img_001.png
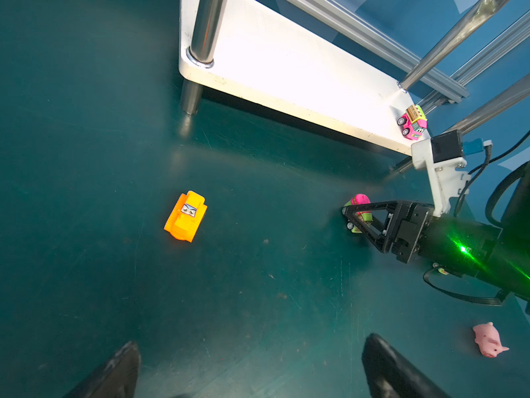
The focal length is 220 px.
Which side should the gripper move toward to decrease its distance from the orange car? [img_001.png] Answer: left
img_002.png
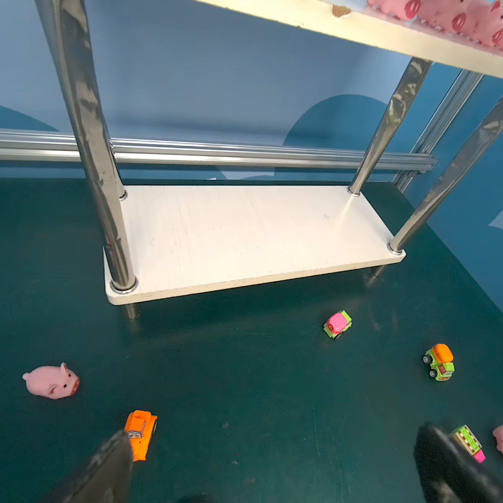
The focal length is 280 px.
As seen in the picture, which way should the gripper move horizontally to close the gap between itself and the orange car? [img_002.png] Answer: left
